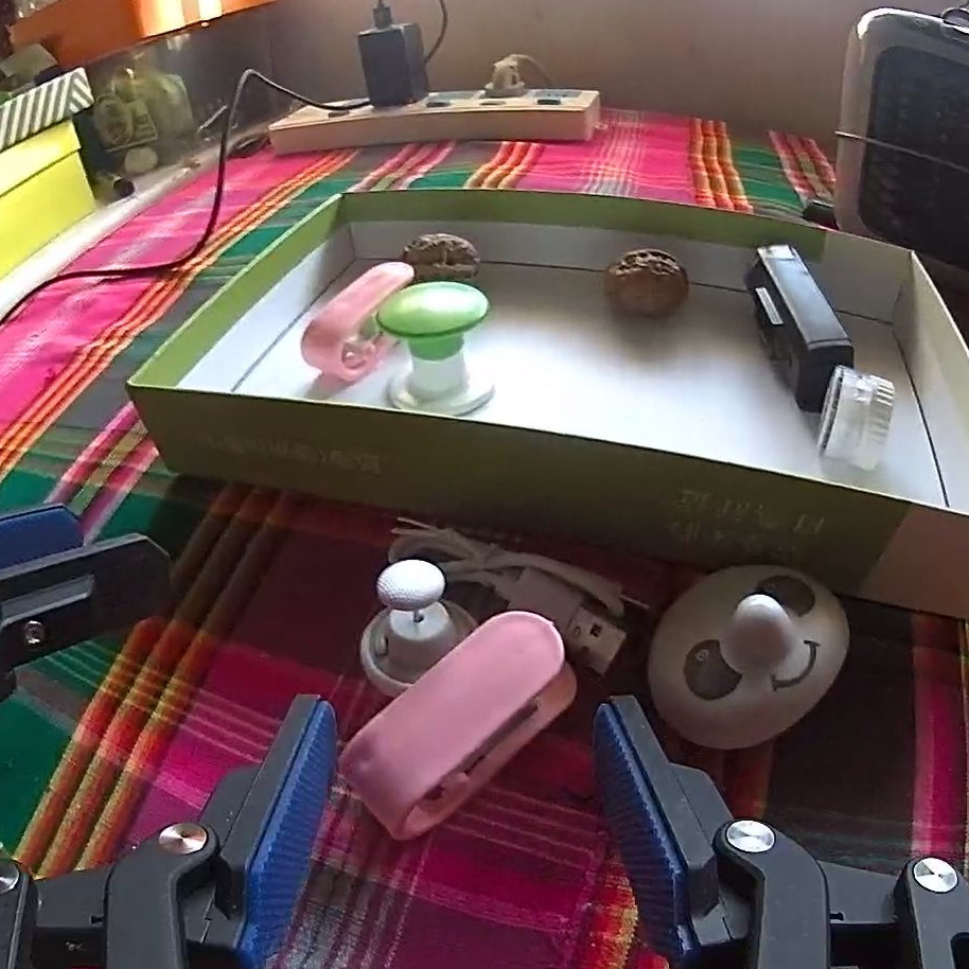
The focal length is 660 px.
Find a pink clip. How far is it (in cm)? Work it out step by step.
Position in the image: (463, 722)
Endpoints: (365, 807), (561, 636)
Apparent span = √((561 − 365)² + (807 − 636)²) = 260 px
True span ≈ 4.7 cm
Distance from the camera = focal length × true span ÷ apparent span = 660 × 4.7 ÷ 260 = 11.9 cm
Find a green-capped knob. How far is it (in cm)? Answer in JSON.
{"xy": [433, 339], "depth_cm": 17.5}
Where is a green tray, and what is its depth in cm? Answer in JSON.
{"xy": [570, 462], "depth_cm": 13.8}
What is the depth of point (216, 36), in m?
0.460
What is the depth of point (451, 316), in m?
0.176
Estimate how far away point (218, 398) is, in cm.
15.7
